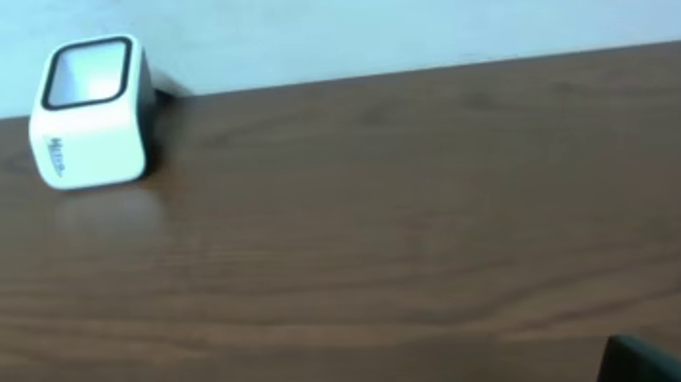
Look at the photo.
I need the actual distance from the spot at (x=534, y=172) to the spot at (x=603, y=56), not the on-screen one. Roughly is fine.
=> Taking depth into account, the spot at (x=534, y=172) and the spot at (x=603, y=56) are 9 inches apart.
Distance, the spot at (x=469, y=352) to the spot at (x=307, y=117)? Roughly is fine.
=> The distance from the spot at (x=469, y=352) to the spot at (x=307, y=117) is 12 inches.
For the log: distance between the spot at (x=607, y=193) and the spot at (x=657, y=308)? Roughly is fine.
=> The spot at (x=657, y=308) lies at a distance from the spot at (x=607, y=193) of about 4 inches.
